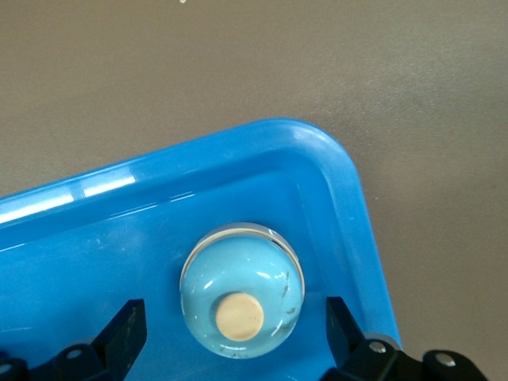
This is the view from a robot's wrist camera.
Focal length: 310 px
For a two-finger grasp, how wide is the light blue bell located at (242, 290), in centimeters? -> It's about 5.7 cm across.
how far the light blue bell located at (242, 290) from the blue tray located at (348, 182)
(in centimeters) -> approx 6.4 cm
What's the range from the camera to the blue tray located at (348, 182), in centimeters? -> Depth: 13.2 cm.
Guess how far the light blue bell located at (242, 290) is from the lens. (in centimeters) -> Looks like 13.0 cm.
